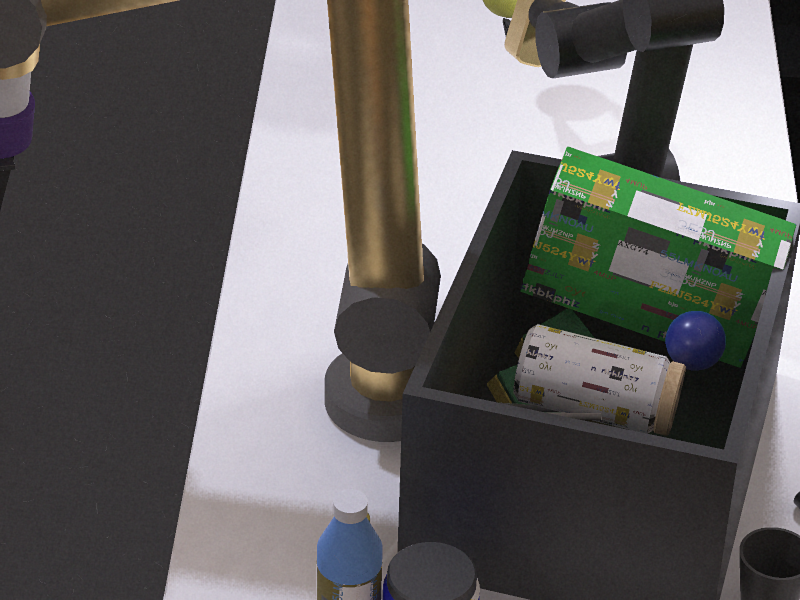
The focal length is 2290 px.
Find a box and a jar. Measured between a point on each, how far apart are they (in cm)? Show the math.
Box: pixel (653, 252), depth ≈ 222.4 cm
Jar: pixel (598, 380), depth ≈ 212.4 cm
Gap in the image plane ≈ 13.6 cm
Depth gap = 222.4 - 212.4 = 10.0 cm
Total distance = √(gap in the image plane² + depth gap²) = √(13.6² + 10.0²) = 16.9 cm
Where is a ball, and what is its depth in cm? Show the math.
Position in the image: (695, 340)
Edges: (666, 341), (725, 341)
Size in the image = 725 - 666 = 59 px
Real size ≈ 5.5 cm
Distance = focal length · real size / size in the image = 2290 · 5.5 / 59 = 213.5 cm
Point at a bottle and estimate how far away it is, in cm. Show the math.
Position in the image: (349, 552)
Edges: (317, 544), (381, 544)
Size in the image = 381 - 317 = 64 px
Real size ≈ 5.6 cm
Distance = focal length · real size / size in the image = 2290 · 5.6 / 64 = 200.4 cm
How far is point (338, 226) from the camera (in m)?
2.593
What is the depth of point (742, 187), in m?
2.672
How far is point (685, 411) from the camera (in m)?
2.352
